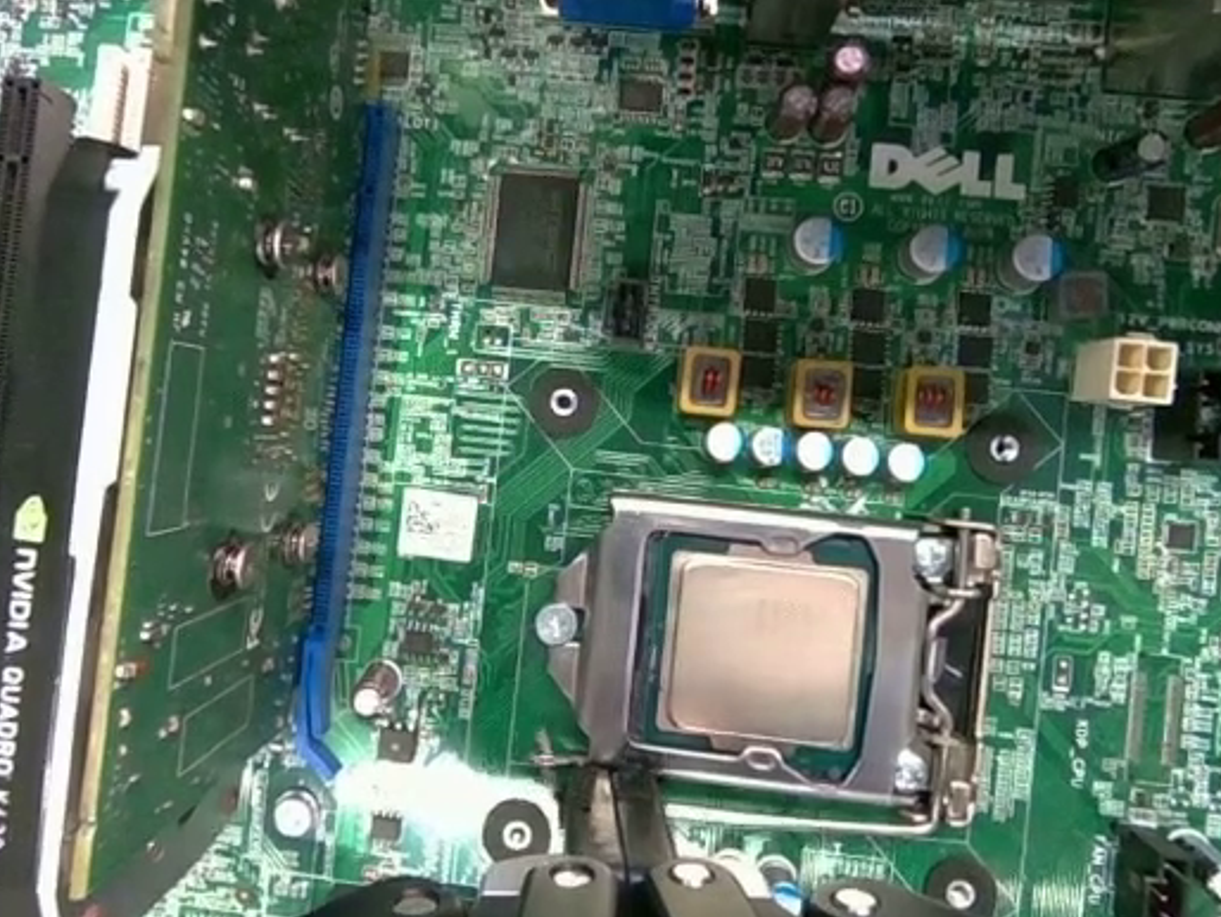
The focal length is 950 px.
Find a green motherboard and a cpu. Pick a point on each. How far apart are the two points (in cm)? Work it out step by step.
Green motherboard: pixel (576, 129), depth: about 16.6 cm
Cpu: pixel (763, 644), depth: about 15.6 cm
Offset in the image plane: about 9.3 cm
Depth offset = 16.6 - 15.6 = 1.0 cm
Straight-line distance = sqrt(offset in the image plane^2 + depth offset^2) = sqrt(9.3^2 + 1.0^2) = 9.4 cm
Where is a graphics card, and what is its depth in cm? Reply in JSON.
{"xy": [55, 533], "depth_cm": 9.7}
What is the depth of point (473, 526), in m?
0.164
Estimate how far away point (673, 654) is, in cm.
15.7
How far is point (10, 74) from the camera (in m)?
0.173
